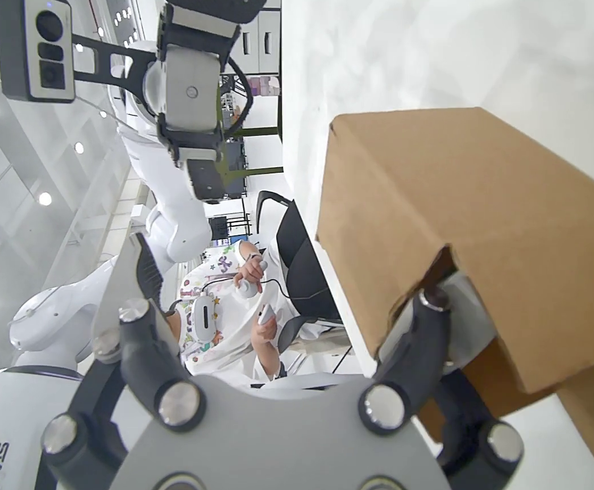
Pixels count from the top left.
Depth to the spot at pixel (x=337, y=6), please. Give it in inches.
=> Estimated at 9.1 inches.
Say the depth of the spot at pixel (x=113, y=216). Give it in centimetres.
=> Roughly 556.6 centimetres.
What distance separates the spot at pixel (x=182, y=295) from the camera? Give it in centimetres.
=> 102.5 centimetres, roughly.
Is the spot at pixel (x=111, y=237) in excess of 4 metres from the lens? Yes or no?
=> Yes.
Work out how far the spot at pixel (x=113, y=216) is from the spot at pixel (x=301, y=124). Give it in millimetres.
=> Somewhere around 6481 millimetres.
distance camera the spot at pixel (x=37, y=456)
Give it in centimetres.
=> Depth: 30.2 centimetres.
